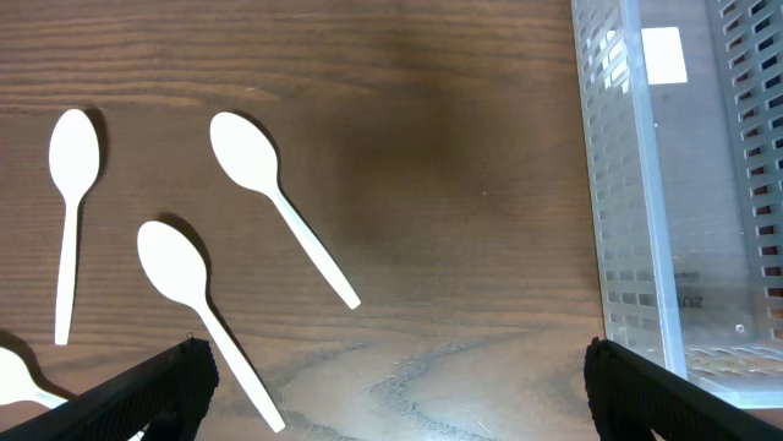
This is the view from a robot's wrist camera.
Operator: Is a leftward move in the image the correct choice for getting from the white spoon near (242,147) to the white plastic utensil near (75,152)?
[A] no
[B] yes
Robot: B
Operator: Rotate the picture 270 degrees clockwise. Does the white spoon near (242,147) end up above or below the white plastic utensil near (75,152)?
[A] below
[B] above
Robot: B
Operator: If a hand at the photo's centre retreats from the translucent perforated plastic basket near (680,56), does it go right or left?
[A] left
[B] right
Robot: A
